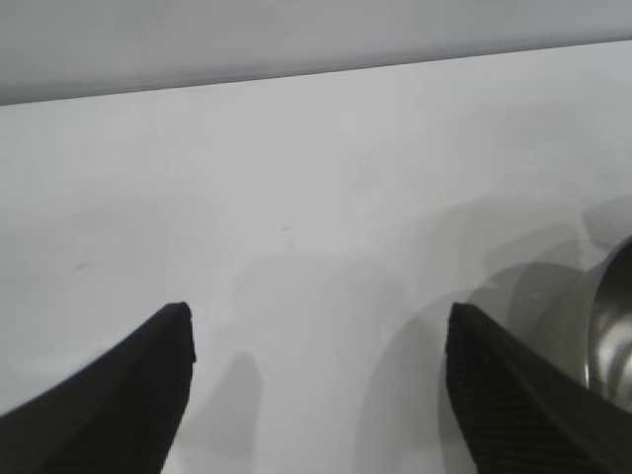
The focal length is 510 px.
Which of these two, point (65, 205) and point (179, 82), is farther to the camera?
point (179, 82)

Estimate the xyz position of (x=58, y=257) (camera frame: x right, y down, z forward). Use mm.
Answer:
(-126, 16, 245)

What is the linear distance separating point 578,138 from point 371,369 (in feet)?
1.102

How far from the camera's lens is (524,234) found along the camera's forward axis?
0.393 m

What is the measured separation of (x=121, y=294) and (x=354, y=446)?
0.140m

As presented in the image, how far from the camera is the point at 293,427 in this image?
0.254 metres

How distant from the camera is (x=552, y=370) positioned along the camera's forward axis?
0.091 m

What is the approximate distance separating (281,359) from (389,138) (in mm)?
190

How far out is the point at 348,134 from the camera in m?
0.365

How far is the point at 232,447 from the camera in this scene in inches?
9.38

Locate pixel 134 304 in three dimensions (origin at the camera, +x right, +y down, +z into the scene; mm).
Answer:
(-91, 39, 249)

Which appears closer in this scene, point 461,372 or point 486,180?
point 461,372

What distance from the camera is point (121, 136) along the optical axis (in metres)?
0.289

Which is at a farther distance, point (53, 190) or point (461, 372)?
point (53, 190)

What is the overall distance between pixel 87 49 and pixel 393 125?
21.4 cm

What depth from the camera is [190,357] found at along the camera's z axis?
0.388ft

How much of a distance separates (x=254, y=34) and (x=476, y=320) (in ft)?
0.907

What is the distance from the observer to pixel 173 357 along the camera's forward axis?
4.17 inches

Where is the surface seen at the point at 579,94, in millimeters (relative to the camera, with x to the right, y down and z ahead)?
(264, -133, 529)

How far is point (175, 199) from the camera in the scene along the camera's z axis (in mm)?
284

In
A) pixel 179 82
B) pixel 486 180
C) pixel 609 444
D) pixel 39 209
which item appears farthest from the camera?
pixel 486 180

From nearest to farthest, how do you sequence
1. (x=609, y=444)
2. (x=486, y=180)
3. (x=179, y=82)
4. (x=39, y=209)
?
(x=609, y=444)
(x=39, y=209)
(x=179, y=82)
(x=486, y=180)

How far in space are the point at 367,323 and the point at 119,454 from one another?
227 mm
